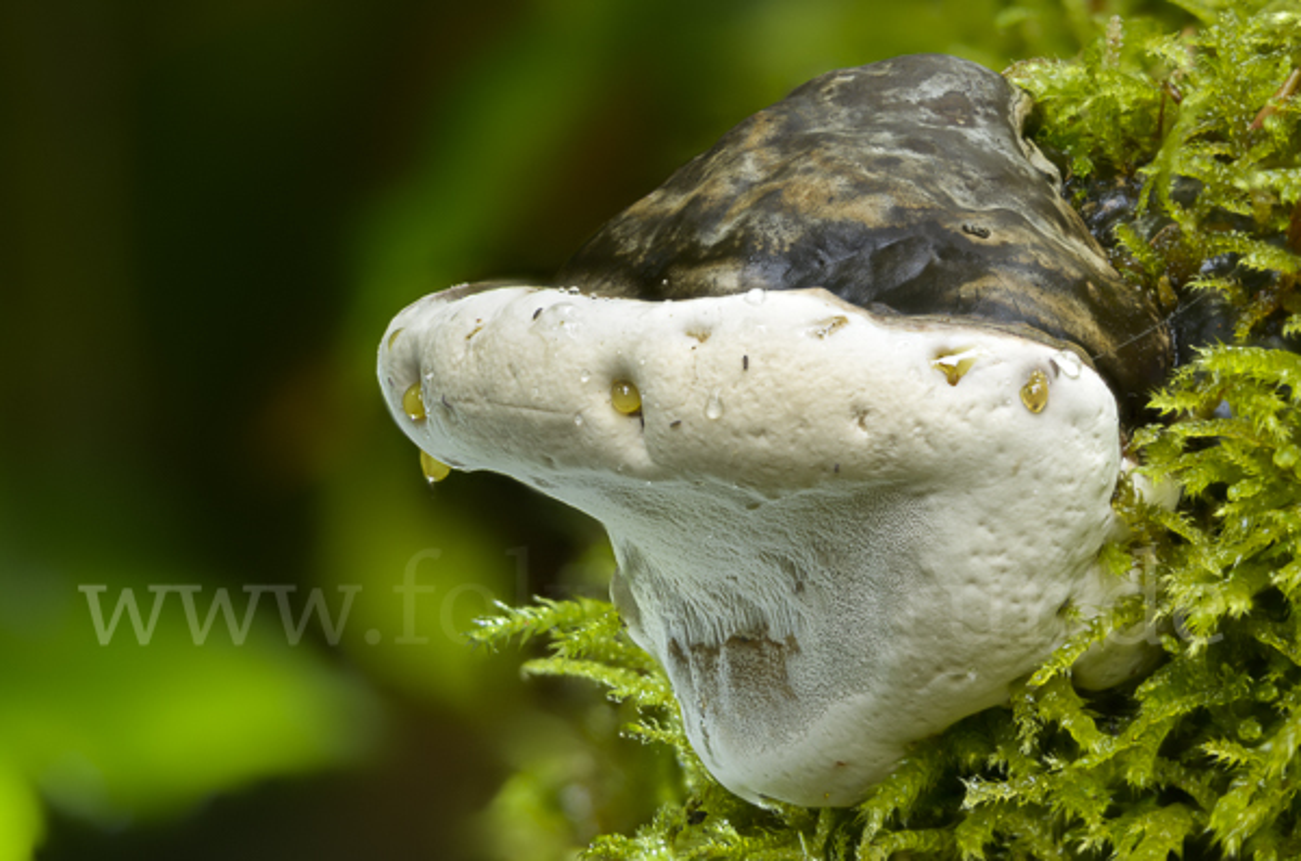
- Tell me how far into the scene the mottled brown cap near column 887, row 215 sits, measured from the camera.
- It's 11.5 cm away.
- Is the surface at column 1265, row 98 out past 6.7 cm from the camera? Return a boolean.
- true
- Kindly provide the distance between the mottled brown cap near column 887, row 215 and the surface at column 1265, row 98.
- Roughly 4.9 cm.
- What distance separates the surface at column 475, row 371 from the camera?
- Close to 11.6 cm.
